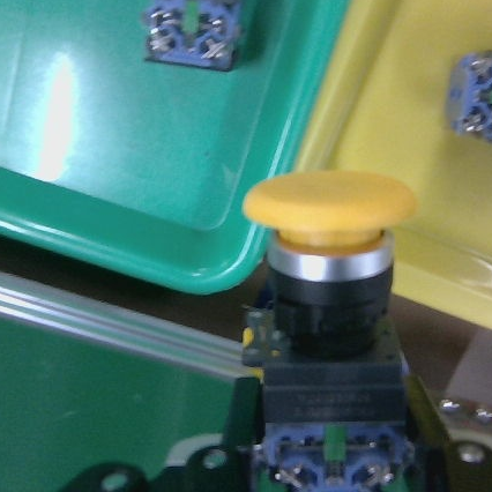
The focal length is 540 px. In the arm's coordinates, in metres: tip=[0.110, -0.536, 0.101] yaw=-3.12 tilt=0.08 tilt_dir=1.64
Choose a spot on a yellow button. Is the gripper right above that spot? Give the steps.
Yellow button: pixel (321, 208)
Where the gripper would land: (326, 408)
Gap right in the image ≈ -0.002 m
Gap up in the image ≈ 0.065 m
Image right, in the arm's axes = (cos(yaw), sin(yaw)) = (cos(-3.12), sin(-3.12)) = (-1.000, -0.022)
Image up, in the arm's axes = (-sin(yaw), cos(yaw)) = (0.022, -1.000)
Move = gap right * image right + gap up * image up = -0.002 * (-1.000, -0.022) + 0.065 * (0.022, -1.000) = (0.003, -0.065) m
Goal = tip + move = (0.110, -0.536) + (0.003, -0.065) = (0.113, -0.601) m
Length of the move = sqrt(0.003^2 + (-0.065)^2) = 0.065 m
Lined up (within 0.02 m)? 0.065 >= 0.02, so no
